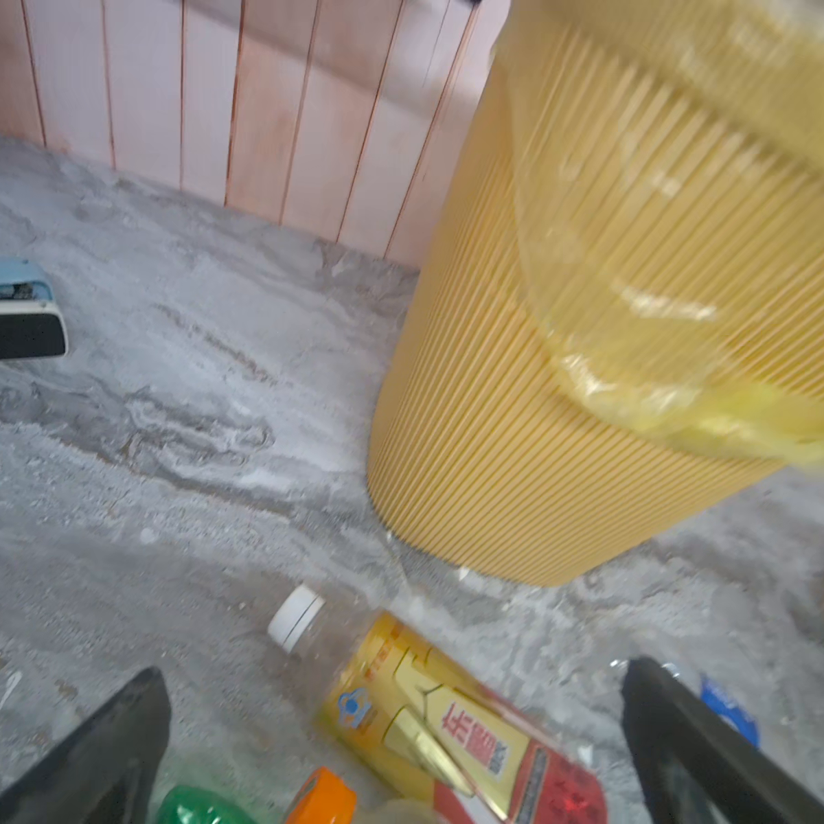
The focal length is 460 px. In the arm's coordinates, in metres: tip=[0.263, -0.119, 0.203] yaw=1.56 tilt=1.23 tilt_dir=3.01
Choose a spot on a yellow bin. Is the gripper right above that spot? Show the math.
Yellow bin: pixel (805, 279)
Spot straight below the gripper: (259, 804)
Gap right in the picture ~ 0.117 m
Gap up in the picture ~ 0.105 m
Picture right, in the arm's axes = (cos(yaw), sin(yaw)) = (cos(1.56), sin(1.56)) = (0.011, 1.000)
Picture up, in the arm's axes = (-sin(yaw), cos(yaw)) = (-1.000, 0.011)
Move = gap right * picture right + gap up * picture up = 0.117 * (0.011, 1.000) + 0.105 * (-1.000, 0.011) = (-0.104, 0.118) m
Target = tip + move = (0.263, -0.119) + (-0.104, 0.118) = (0.159, -0.001) m
Length of the move = sqrt((-0.104)**2 + 0.118**2) = 0.157 m
Lined up (within 0.02 m)? 0.157 >= 0.02, so no
